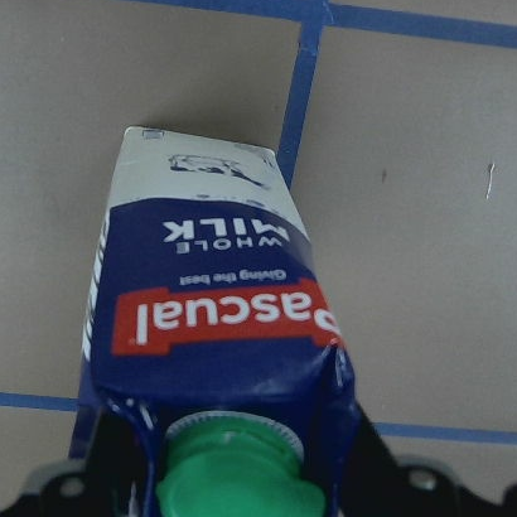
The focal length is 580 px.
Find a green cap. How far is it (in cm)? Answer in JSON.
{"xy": [232, 473], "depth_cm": 11.9}
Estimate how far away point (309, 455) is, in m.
0.130
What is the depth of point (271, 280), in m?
0.143
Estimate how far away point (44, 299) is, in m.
0.325
